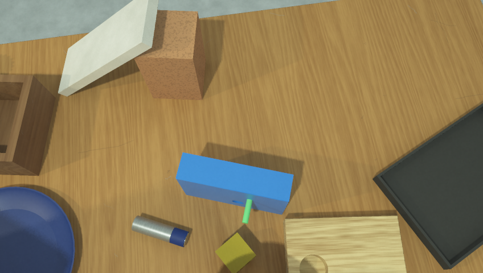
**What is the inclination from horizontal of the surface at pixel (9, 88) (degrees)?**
90

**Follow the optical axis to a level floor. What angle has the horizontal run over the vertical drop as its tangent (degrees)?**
20

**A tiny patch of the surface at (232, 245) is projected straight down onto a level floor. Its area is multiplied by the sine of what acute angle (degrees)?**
90

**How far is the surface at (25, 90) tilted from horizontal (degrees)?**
1

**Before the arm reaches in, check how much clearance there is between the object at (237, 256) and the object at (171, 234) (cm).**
3

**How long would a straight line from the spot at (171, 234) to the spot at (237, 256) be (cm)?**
6

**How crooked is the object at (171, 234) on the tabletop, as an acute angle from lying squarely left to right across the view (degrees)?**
17

